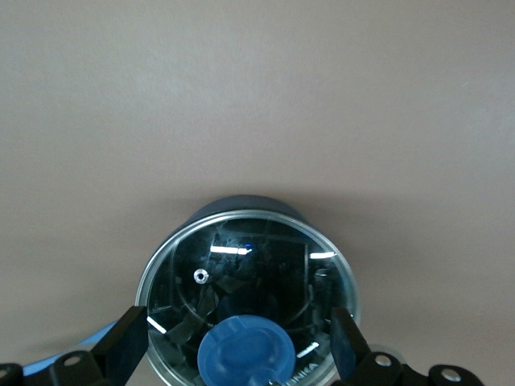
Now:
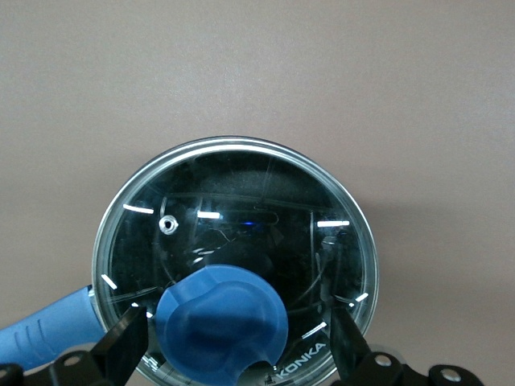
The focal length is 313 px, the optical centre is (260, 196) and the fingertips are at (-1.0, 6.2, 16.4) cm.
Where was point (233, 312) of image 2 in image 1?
[253, 347]
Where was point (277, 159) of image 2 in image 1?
[273, 221]
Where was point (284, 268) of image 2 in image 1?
[282, 294]
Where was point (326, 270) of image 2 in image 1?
[317, 298]
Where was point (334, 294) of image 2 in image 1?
[324, 318]
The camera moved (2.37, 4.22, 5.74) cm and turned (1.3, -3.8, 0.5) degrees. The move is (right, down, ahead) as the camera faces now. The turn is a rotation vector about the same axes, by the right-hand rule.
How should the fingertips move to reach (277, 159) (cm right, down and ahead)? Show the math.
In image 1: (273, 221)
Lens distortion: small
With the camera's turn undone = (273, 221) rotated by (-1.3, 3.8, -0.5) degrees = (294, 228)
Disparity in y = 228 − 159 = 69 px
Pixels from centre = 228 − 196 = 32 px
Depth = (focal length × move down − pixels from centre × move ahead) / disparity = (313 × 4.22 − 32 × 5.74) / 69 = (1320.86 − 183.68) / 69 = 1137.18 / 69 = 16.5 cm
Right of the camera = (x − centre x) × depth / focal length = (277 − 260) × 16.5 / 313 = 0.9 cm
Down from the camera = (y − centre y) × depth / focal length = (159 − 196) × 16.5 / 313 = -2.0 cm
From the fingertips = (right, down, depth) − fingertips = (0.9, -2.0, 16.5) − (-1.0, 6.2, 16.4) = (1.9, -8.2, 0.1) cm
Is that point where the fingertips would close? no
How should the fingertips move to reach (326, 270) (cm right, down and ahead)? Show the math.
In image 1: (317, 298)
Lens distortion: small
With the camera's turn undone = (317, 298) rotated by (-1.3, 3.8, -0.5) degrees = (340, 307)
Disparity in y = 307 − 270 = 37 px
Pixels from centre = 307 − 196 = 111 px
Depth = (focal length × move down − pixels from centre × move ahead) / disparity = (313 × 4.22 − 111 × 5.74) / 37 = (1320.86 − 637.14) / 37 = 683.72 / 37 = 18.5 cm
Right of the camera = (x − centre x) × depth / focal length = (326 − 260) × 18.5 / 313 = 3.9 cm
Down from the camera = (y − centre y) × depth / focal length = (270 − 196) × 18.5 / 313 = 4.4 cm
From the fingertips = (right, down, depth) − fingertips = (3.9, 4.4, 18.5) − (-1.0, 6.2, 16.4) = (4.9, -1.8, 2.1) cm
Is that point where the fingertips would close? no
